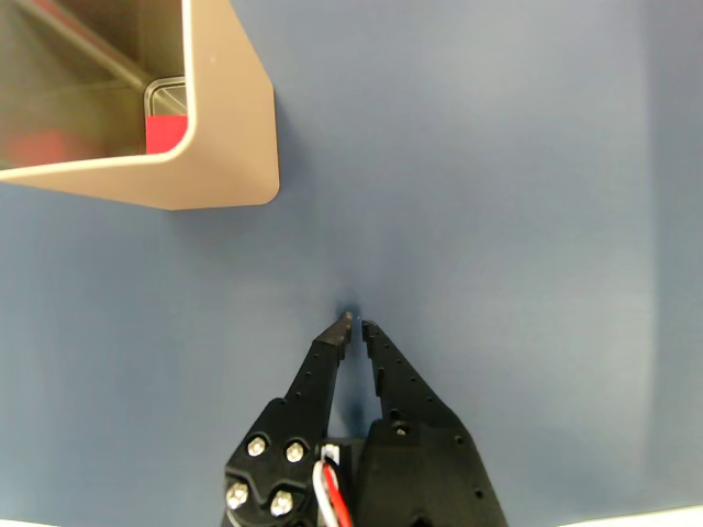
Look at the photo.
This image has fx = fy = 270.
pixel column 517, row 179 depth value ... 15.3 cm.
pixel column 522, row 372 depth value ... 15.4 cm.
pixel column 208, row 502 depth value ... 16.8 cm.
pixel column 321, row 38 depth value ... 16.0 cm.
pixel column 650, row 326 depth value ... 14.9 cm.
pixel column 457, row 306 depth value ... 15.6 cm.
